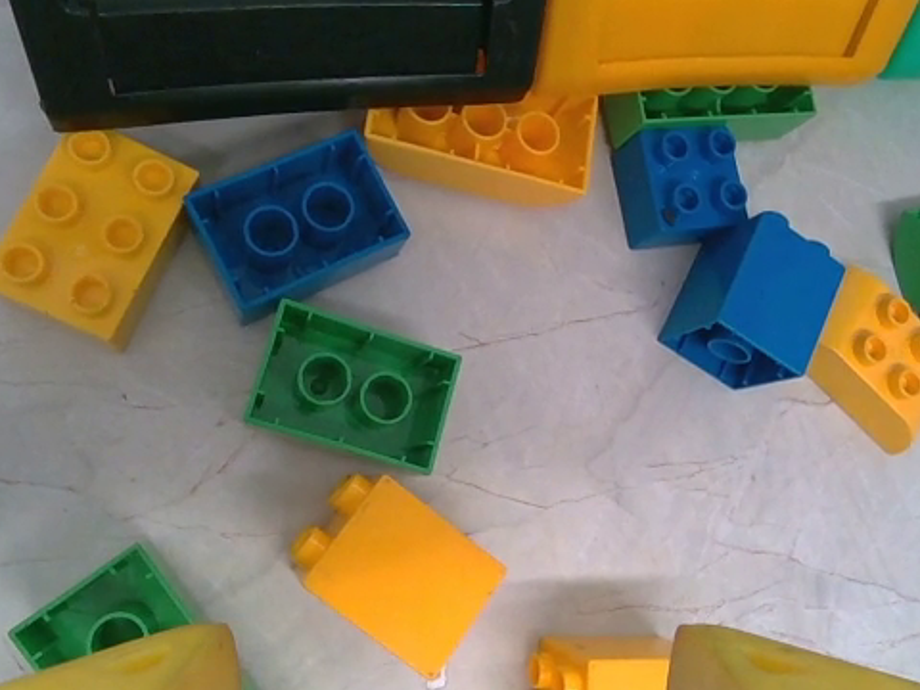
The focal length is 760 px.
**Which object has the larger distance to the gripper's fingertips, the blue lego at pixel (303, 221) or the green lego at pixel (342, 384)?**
blue lego

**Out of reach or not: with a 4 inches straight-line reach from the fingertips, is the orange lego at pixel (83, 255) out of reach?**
yes

